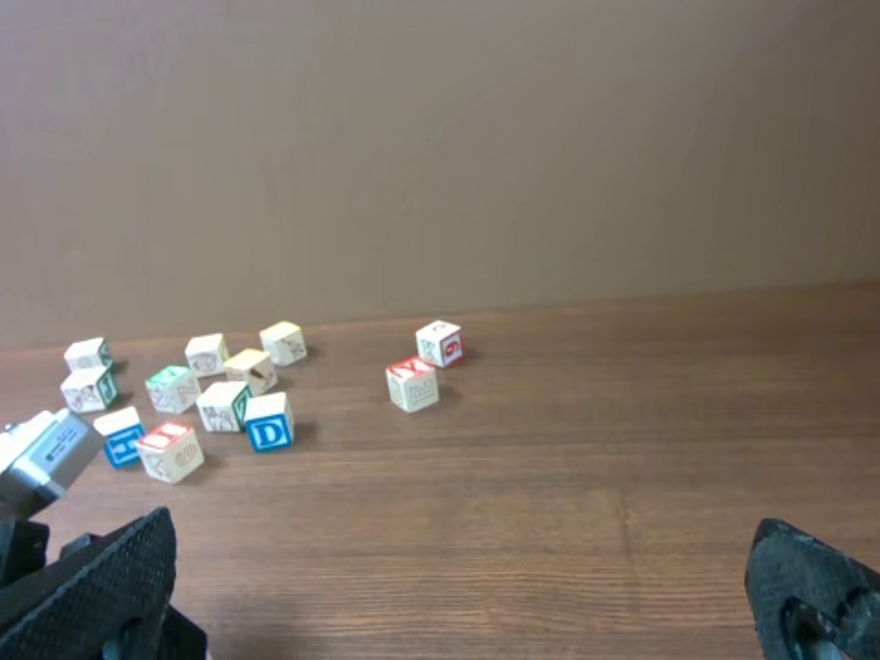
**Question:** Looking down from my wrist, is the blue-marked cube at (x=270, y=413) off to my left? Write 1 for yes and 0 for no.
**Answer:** 1

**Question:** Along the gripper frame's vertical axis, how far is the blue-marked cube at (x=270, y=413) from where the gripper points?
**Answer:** Down: 16.7 cm

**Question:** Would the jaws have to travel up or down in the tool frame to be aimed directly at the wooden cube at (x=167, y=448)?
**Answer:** Down

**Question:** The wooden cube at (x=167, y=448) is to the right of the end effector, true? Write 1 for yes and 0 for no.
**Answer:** 0

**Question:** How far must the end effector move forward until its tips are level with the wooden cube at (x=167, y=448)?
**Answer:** About 26.9 cm

